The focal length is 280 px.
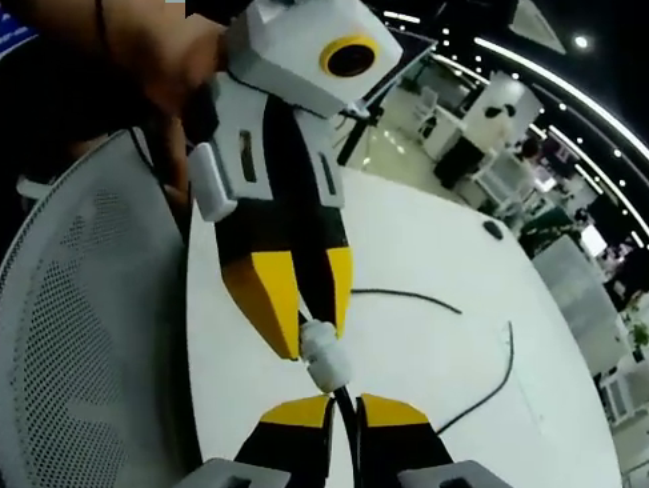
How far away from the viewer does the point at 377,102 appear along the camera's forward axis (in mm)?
692

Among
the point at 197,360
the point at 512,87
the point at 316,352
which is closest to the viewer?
the point at 316,352

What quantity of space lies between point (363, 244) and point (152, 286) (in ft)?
1.167

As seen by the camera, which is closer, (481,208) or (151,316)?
(151,316)

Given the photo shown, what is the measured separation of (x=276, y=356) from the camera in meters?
0.296

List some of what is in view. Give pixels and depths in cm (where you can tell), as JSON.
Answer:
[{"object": "cable", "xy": [353, 455]}, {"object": "mesh chair", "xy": [83, 370]}, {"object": "gland", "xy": [324, 352], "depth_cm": 11.0}]

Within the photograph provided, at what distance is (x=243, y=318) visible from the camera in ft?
1.023

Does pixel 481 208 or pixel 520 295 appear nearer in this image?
pixel 520 295

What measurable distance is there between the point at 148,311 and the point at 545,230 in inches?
116.32

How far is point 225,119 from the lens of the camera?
0.342 feet

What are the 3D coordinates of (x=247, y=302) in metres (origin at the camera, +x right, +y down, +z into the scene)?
(-0.032, 0.023, 0.111)

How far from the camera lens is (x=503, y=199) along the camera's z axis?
2.594 metres

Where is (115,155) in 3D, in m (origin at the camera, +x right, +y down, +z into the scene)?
(-0.201, -0.088, 0.206)

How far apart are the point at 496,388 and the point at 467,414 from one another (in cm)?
11.5

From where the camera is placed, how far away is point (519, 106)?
4395 mm

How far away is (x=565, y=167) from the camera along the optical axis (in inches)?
101.84

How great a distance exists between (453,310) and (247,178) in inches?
19.58

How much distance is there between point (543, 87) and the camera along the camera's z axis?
3594mm
